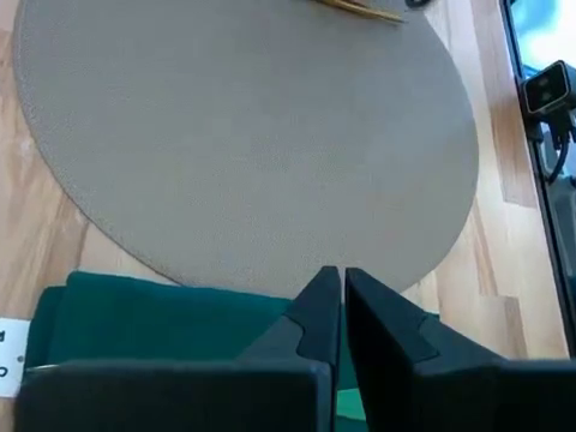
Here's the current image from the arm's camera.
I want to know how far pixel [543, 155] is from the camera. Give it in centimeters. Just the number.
39.6

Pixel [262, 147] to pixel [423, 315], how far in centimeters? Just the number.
22.7

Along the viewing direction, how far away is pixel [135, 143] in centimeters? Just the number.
25.6

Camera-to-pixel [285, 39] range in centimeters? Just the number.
32.8

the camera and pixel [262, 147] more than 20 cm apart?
yes

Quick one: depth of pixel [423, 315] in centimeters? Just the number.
7.4

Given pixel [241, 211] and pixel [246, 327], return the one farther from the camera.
pixel [241, 211]

